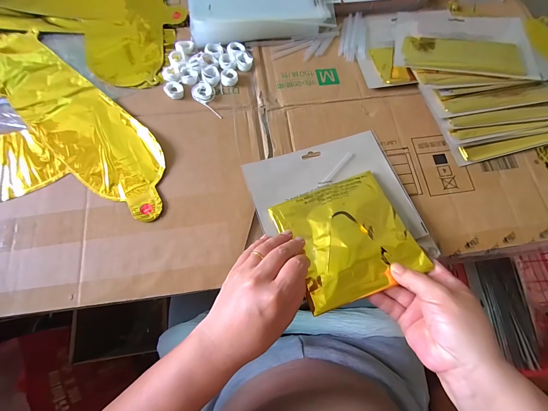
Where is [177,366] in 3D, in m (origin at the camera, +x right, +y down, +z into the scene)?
(-0.084, 0.139, 0.232)

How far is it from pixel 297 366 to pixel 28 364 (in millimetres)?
636

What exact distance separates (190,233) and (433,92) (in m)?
0.398

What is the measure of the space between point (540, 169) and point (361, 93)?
276 mm

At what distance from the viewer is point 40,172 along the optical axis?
1.179 ft

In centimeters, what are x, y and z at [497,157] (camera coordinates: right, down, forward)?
(31.9, -6.9, 38.3)

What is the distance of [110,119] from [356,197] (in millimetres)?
360

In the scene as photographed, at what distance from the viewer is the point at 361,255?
29.8 centimetres

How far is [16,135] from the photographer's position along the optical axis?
14.92 inches

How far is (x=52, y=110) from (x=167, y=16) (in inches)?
9.64

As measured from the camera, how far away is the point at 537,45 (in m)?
0.473

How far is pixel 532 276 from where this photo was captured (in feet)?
2.393

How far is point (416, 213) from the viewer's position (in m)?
0.339

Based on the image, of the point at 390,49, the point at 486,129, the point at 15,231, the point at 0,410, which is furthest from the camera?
the point at 0,410

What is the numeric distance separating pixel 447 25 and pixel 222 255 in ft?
1.726

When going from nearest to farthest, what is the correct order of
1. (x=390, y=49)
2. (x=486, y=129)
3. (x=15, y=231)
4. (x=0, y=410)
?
(x=15, y=231), (x=486, y=129), (x=390, y=49), (x=0, y=410)

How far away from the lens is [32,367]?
0.605 m

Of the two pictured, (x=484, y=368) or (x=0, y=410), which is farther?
(x=0, y=410)

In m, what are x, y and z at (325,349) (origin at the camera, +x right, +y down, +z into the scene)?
(0.076, 0.214, 0.399)

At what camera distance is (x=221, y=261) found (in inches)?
12.89

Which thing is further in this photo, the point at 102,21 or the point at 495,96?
the point at 102,21

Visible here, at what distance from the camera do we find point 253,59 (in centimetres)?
43.3
